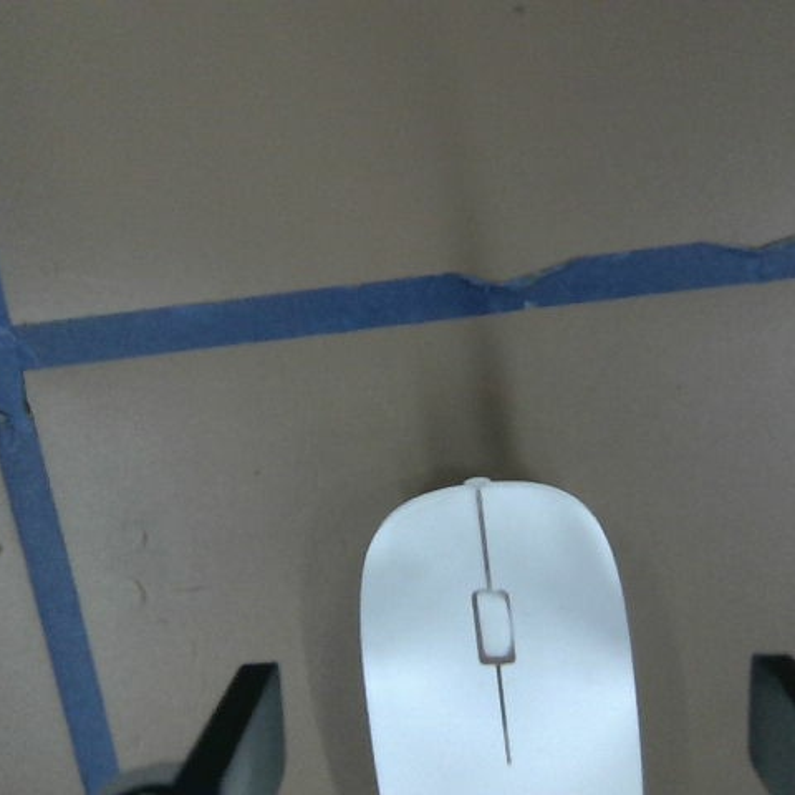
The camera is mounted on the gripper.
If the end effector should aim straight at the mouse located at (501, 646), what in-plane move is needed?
left: 0.1 in, up: 0.2 in

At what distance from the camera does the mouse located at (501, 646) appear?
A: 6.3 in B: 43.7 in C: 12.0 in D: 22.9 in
A

